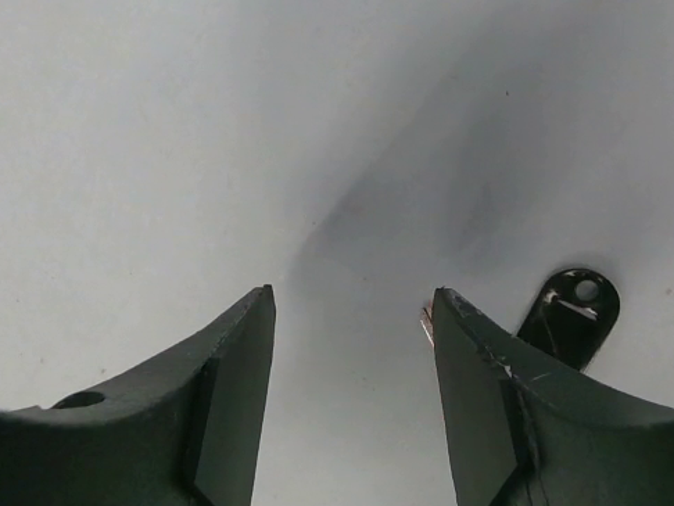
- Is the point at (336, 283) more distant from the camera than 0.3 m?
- nope
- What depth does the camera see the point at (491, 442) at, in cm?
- about 8.5 cm
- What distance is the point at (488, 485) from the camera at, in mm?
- about 87 mm
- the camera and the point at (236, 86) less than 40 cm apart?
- yep
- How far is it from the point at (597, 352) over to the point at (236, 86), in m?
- about 0.134 m
